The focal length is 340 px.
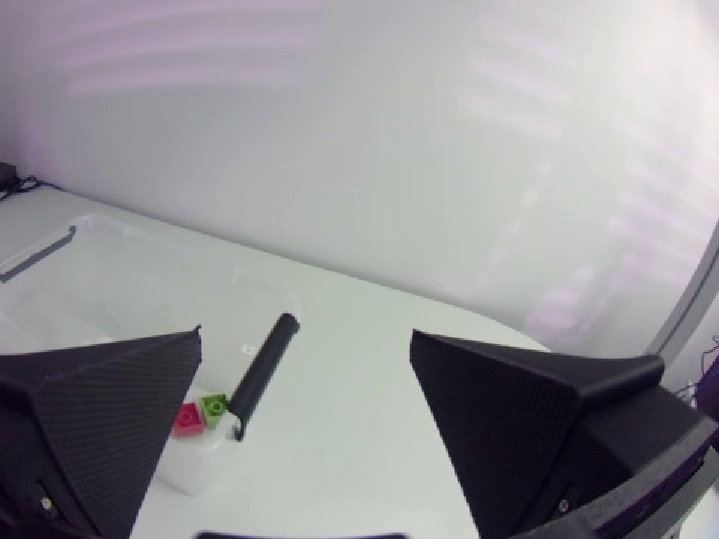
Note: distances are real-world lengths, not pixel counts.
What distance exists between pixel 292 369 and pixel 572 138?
64.1 cm

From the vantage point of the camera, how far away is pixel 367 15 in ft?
1.49

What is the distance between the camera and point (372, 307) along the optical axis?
2.043 feet

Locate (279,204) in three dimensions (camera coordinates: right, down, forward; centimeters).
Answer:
(-15.4, -12.7, 64.1)

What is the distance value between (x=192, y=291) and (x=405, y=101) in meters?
0.45

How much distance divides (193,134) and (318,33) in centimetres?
31.0

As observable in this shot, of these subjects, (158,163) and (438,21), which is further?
(158,163)

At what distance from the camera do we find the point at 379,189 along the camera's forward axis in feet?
2.02

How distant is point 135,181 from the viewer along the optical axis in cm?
62.8

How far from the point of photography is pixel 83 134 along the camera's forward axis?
1.860 feet

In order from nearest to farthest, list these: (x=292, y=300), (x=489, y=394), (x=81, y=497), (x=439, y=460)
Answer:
1. (x=81, y=497)
2. (x=489, y=394)
3. (x=292, y=300)
4. (x=439, y=460)

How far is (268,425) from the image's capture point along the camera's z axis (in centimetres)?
36.3

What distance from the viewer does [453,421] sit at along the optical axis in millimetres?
80

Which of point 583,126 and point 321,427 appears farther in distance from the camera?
point 583,126

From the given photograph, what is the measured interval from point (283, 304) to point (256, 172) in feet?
1.31

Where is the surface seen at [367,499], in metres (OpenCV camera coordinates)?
(0.019, 0.255, 0.317)

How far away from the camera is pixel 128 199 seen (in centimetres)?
65.2

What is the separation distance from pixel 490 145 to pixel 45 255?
0.68 meters

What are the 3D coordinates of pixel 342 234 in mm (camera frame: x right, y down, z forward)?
(-33, -69, 665)

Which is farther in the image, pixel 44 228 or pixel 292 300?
pixel 44 228

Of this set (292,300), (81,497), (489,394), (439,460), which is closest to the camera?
(81,497)

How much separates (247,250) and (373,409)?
40.4 centimetres

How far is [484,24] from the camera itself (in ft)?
1.46
